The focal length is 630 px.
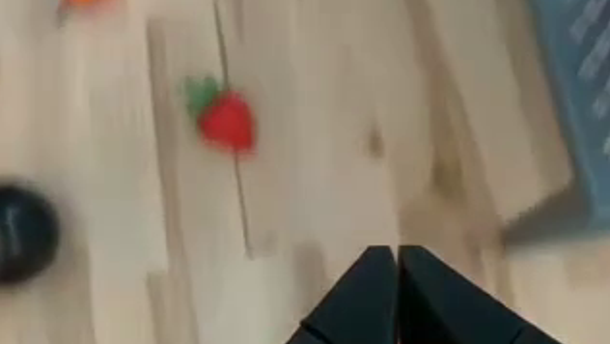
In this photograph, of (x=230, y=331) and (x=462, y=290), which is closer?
(x=462, y=290)

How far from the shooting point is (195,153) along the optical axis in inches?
14.74

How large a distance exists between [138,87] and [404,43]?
164 mm

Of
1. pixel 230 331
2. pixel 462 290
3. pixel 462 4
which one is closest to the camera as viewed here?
pixel 462 290

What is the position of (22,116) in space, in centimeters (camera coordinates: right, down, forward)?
(-16.6, -3.3, 38.3)

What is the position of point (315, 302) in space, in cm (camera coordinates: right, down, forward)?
(0.7, 7.3, 35.2)

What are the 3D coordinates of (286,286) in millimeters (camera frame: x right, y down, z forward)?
(-10, 64, 354)

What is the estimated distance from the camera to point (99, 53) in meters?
0.391

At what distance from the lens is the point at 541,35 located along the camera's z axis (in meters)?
0.244

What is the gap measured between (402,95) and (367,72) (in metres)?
0.026

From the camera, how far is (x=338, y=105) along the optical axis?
378 millimetres

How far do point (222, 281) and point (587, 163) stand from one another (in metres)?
0.208

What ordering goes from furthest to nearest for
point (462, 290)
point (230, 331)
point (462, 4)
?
point (462, 4)
point (230, 331)
point (462, 290)

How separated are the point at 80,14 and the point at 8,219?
0.144m

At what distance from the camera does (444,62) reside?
1.256ft

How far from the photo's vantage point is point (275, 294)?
1.160 ft

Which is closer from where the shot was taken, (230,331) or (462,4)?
(230,331)

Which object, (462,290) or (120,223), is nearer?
(462,290)

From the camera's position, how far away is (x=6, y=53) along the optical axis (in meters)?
0.393

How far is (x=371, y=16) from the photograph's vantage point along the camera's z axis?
0.392 metres

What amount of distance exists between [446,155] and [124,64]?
20.2 centimetres

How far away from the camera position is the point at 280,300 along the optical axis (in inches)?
13.89

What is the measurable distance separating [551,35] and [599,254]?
16.8 cm
